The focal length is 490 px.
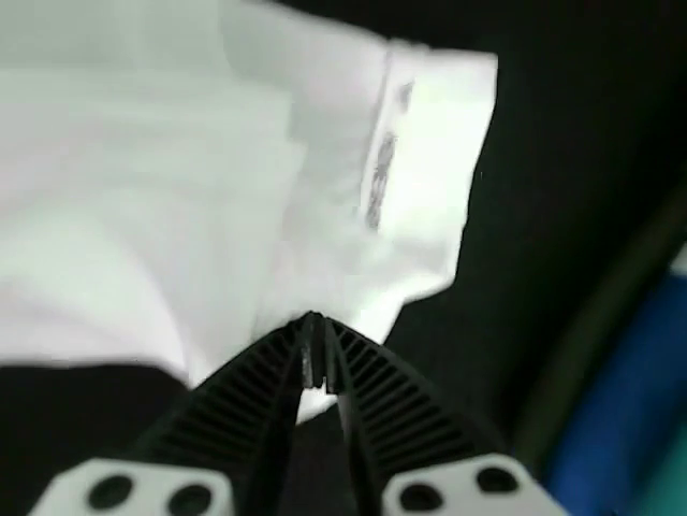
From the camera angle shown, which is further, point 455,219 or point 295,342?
point 455,219

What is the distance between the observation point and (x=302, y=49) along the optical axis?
0.455ft

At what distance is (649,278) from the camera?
146 mm

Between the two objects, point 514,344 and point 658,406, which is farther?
point 514,344

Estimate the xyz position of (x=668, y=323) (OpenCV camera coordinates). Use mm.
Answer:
(92, 20, 136)

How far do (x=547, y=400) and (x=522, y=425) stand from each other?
1.4 cm

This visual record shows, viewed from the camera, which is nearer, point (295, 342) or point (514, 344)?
point (295, 342)

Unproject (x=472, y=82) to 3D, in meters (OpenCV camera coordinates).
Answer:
(0.039, -0.049, 0.142)

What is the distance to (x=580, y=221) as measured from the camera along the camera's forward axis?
0.507 ft

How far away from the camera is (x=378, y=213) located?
0.483 ft

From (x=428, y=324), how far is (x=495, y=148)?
0.197 ft

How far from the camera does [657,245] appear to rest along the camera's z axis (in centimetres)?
14.7

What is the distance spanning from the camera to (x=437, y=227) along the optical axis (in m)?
0.15

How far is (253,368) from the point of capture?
4.16 inches

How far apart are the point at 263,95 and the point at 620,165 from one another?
4.32 inches

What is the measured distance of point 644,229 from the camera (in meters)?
0.15

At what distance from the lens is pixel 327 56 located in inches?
5.49

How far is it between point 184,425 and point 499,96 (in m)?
0.12

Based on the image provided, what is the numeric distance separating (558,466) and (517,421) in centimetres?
2.0

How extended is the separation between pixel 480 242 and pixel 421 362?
0.151 feet

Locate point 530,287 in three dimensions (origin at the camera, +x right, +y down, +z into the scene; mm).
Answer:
(63, 12, 161)
